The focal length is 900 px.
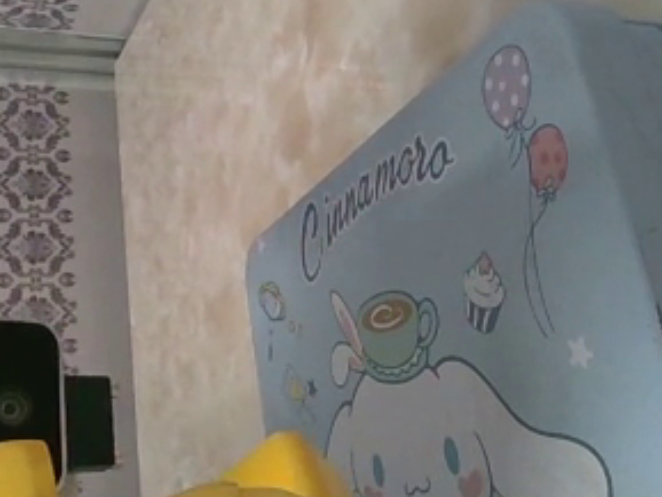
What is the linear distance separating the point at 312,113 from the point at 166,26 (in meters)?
0.267

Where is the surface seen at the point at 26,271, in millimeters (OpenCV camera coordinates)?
(-272, 21, 785)

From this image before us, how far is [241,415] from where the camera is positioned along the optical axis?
52.6cm

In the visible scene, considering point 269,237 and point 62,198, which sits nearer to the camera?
point 269,237

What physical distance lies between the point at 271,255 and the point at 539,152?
133 millimetres

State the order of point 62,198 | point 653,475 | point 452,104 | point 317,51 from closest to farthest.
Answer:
point 653,475, point 452,104, point 317,51, point 62,198

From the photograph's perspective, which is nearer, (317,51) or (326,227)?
(326,227)

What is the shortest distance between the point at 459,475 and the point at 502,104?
0.082 m

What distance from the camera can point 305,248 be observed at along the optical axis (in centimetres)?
27.3

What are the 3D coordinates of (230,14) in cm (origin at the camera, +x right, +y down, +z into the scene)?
(-6.2, -14.4, 54.3)

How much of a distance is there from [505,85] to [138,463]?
0.604 meters

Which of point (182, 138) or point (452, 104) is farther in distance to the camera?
point (182, 138)

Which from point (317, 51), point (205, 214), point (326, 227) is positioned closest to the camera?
point (326, 227)

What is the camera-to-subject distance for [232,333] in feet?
1.774

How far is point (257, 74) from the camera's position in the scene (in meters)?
0.502

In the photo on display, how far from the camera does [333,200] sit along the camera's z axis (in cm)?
25.8

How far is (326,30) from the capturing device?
1.399 ft

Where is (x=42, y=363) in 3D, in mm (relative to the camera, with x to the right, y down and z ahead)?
(-69, 28, 213)

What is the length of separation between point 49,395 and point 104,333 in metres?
0.599

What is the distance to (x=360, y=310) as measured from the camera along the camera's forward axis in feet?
0.800

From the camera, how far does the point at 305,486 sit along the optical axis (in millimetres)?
126

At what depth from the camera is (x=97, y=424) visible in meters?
0.216

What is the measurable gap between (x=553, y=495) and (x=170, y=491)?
510mm
